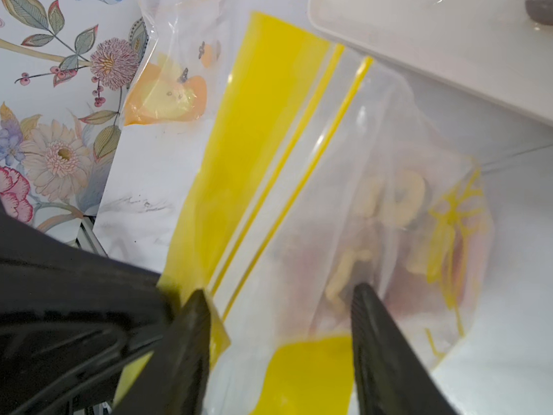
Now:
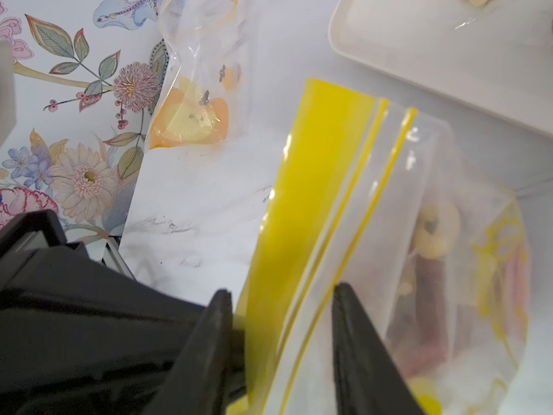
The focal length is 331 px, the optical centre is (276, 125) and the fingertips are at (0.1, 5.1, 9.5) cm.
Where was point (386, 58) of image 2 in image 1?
[366, 35]
